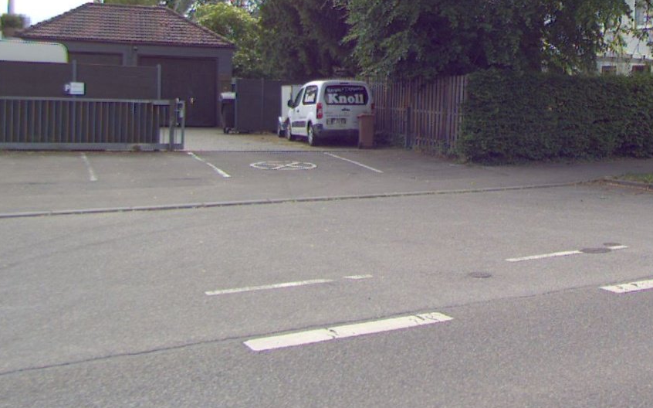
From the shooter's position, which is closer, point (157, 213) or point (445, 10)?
point (157, 213)

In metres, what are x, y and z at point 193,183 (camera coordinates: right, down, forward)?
(-2.14, -0.35, 12.82)

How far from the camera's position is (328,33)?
24.3 metres

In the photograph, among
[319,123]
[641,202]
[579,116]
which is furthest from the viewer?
[319,123]

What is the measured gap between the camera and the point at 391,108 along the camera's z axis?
2125 cm

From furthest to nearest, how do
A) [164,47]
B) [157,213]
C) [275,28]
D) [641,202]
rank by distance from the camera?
[164,47] → [275,28] → [641,202] → [157,213]

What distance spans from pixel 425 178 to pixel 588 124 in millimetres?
6324

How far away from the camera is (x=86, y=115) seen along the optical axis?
58.7ft

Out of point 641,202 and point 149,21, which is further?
point 149,21

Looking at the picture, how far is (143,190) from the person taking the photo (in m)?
12.3

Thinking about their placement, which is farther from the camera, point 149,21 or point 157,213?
point 149,21

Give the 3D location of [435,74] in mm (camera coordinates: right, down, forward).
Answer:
(2605, -2948, 17785)

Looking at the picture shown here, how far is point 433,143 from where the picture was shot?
1860 centimetres

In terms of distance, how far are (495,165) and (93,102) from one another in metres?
9.22

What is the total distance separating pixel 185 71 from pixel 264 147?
1445 cm

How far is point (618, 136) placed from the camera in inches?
740

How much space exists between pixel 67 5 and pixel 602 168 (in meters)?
24.9

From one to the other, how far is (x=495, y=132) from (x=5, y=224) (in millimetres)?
10677

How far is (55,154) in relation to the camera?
1605 cm

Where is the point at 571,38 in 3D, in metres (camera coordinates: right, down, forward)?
(5.63, -3.62, 16.68)

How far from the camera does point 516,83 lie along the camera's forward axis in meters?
16.6

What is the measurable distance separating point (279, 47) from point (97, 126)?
1244 cm

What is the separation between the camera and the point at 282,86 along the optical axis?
25600 millimetres
